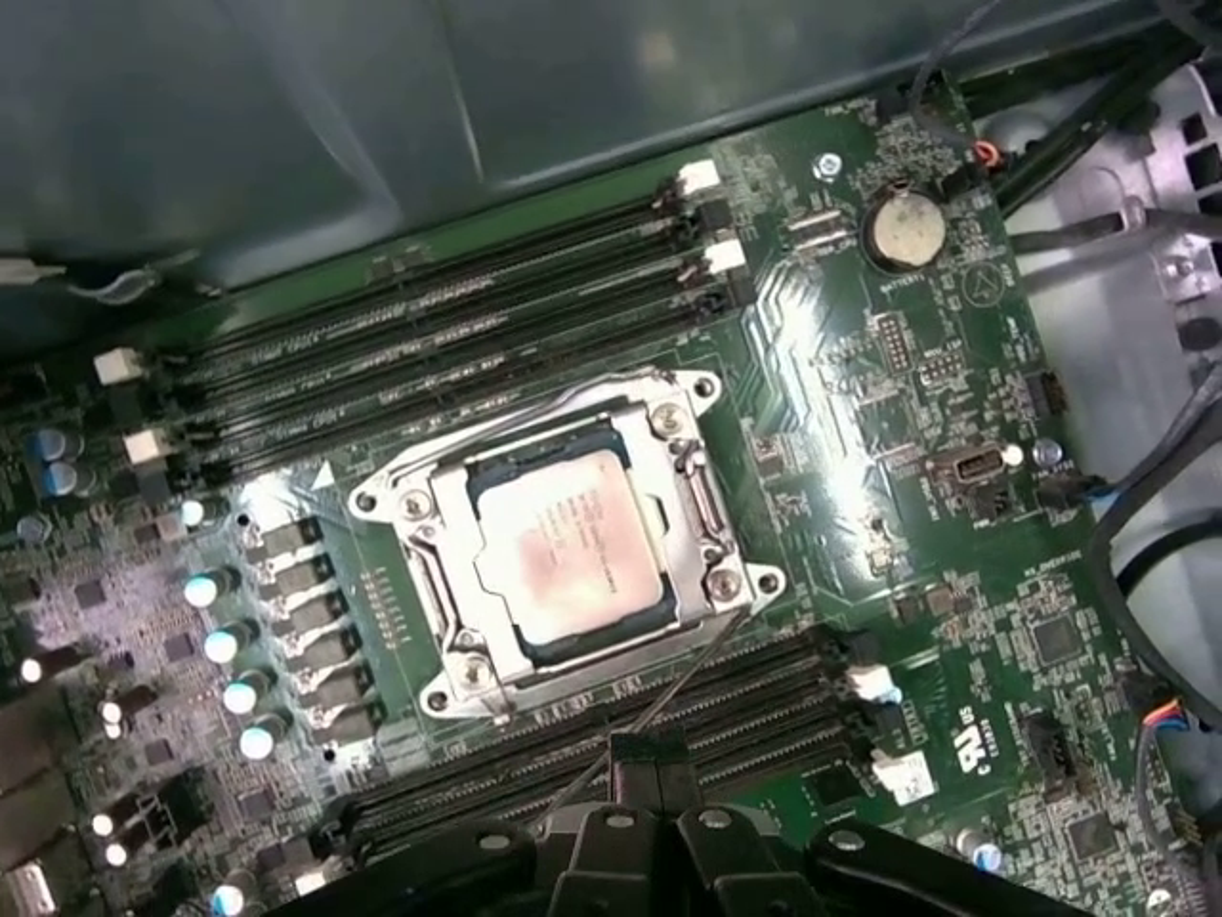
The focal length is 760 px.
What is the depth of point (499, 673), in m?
0.196
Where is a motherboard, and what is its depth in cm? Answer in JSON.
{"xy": [379, 526], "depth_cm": 19.9}
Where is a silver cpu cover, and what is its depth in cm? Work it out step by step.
Location: (566, 533)
Opposite edges: (420, 596), (716, 489)
Apparent span = sqrt((716 - 420)^2 + (596 - 489)^2) = 315 px
Physical span: about 8.2 cm
Depth = focal length * physical span / apparent span = 760 * 8.2 / 315 = 19.8 cm
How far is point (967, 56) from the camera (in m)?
0.208
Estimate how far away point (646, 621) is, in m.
0.200
